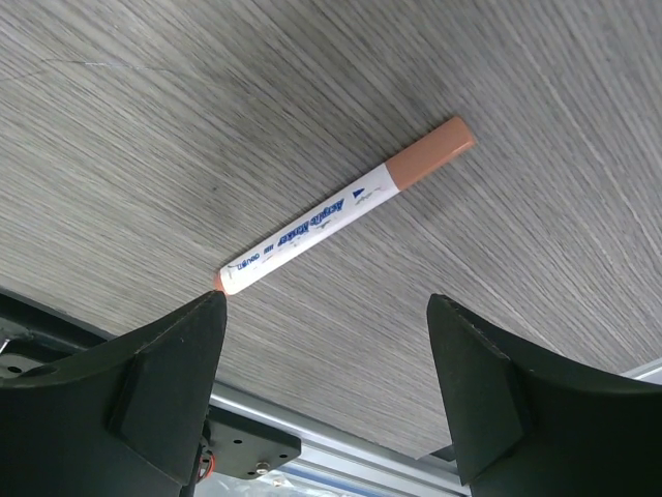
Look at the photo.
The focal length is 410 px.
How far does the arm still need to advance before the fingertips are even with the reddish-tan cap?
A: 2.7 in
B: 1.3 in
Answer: B
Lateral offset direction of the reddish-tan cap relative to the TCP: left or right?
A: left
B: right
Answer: B
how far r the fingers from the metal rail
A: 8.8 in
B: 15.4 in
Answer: A
